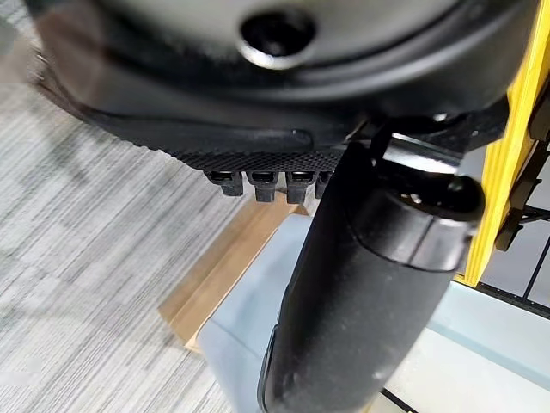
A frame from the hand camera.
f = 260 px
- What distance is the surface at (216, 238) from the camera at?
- 0.788 meters
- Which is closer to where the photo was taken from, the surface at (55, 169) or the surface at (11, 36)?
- the surface at (11, 36)
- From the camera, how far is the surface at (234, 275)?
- 0.675 meters
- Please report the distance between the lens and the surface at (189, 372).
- 0.892 meters
